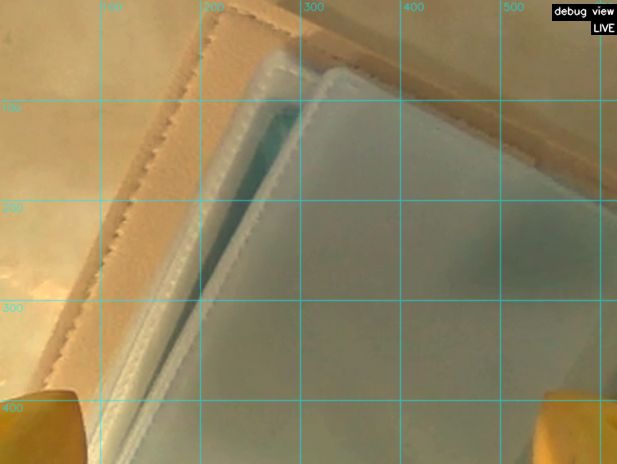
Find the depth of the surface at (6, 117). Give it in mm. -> 130
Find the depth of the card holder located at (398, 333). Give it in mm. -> 112
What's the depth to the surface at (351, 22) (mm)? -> 117
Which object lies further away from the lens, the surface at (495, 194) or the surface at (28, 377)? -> surface at (28, 377)
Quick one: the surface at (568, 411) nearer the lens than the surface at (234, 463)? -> Yes
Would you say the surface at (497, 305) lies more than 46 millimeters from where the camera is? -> Yes
